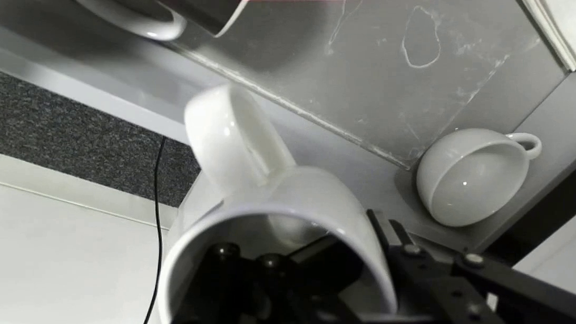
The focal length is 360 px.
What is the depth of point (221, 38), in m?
0.26
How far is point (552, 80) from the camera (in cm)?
34.5
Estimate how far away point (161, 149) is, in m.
1.05
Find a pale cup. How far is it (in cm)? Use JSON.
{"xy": [474, 178], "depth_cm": 36.6}
